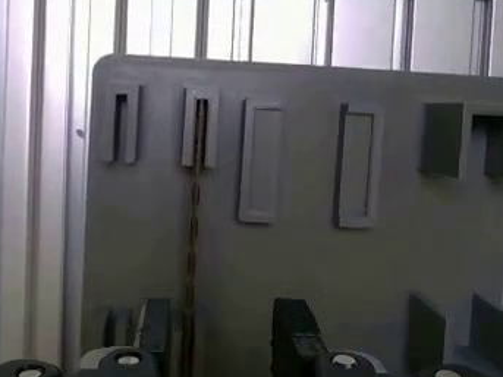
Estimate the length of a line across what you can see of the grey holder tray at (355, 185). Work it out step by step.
True size ≈ 20.6 cm
Opposite edges: (85, 257), (502, 280)
Size in the image = √((502 - 85)² + (280 - 257)²) = 418 px
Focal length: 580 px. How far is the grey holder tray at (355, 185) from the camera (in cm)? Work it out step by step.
Depth = focal length × true size / size in the image = 580 × 20.6 / 418 = 28.6 cm
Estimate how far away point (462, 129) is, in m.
0.24
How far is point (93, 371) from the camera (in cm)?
11.6
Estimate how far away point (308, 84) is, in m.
0.28
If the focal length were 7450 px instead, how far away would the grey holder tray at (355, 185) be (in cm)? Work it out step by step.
Depth = focal length × true size / size in the image = 7450 × 20.6 / 418 = 367.2 cm
